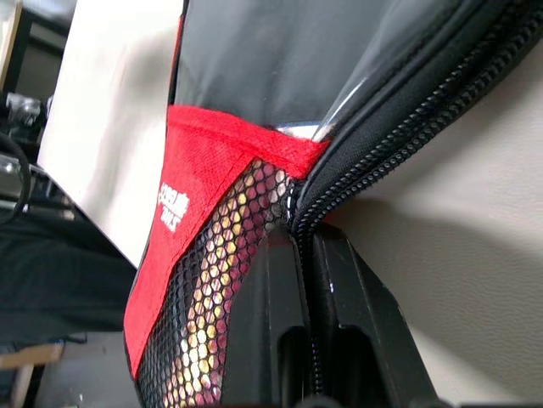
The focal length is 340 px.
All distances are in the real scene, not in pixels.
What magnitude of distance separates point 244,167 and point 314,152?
2.8 centimetres

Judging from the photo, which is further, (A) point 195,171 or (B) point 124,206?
(B) point 124,206

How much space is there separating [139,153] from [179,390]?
21.7cm

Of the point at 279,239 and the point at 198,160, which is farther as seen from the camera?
the point at 198,160

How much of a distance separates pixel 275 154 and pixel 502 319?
7.1cm

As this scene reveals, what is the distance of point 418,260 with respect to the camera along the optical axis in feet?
0.314

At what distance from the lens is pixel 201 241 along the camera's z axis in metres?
0.117

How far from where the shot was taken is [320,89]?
103mm

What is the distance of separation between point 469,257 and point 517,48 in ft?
0.164

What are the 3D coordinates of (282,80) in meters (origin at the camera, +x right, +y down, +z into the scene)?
(0.005, -0.042, 0.113)

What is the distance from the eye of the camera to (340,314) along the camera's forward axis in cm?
6.3

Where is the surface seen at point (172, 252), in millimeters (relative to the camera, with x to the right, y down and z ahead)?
(-37, 19, 132)

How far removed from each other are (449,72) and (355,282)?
0.046 m

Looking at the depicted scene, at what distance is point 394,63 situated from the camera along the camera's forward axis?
0.070m

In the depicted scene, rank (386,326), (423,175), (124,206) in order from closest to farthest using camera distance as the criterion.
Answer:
(386,326), (423,175), (124,206)

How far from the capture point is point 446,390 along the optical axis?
0.087 m

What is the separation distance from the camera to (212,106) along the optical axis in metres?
0.135

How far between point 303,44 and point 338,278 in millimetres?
75

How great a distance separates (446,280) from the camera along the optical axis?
9.1 centimetres

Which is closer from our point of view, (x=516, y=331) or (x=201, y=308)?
(x=516, y=331)

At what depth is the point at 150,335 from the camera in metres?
0.139

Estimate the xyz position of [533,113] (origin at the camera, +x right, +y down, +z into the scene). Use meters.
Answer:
(0.064, -0.022, 0.079)

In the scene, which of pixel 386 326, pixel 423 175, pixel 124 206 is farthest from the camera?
pixel 124 206
